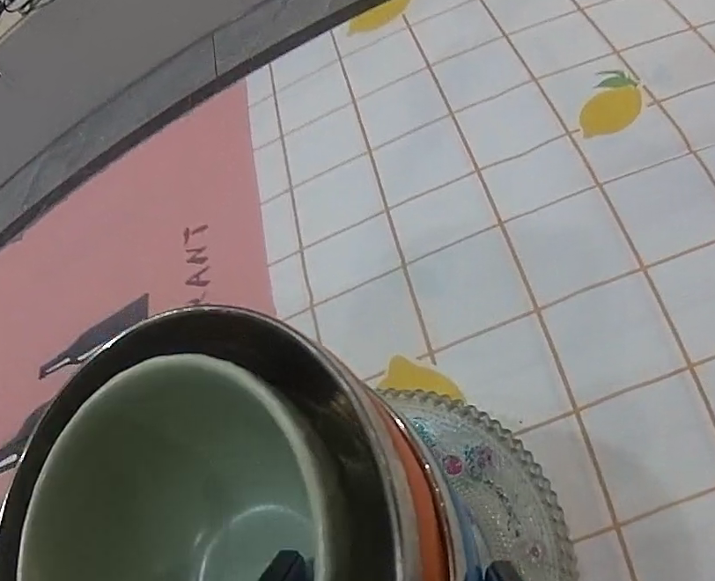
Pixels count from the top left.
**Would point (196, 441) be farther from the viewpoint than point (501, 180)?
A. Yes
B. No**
B

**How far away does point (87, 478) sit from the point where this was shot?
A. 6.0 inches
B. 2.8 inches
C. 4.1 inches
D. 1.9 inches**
A

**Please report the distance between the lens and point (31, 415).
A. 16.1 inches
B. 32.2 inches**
A

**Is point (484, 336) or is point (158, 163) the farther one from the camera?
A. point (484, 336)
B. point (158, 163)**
B

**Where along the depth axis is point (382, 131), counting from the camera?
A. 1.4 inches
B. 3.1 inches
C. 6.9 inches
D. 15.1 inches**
D

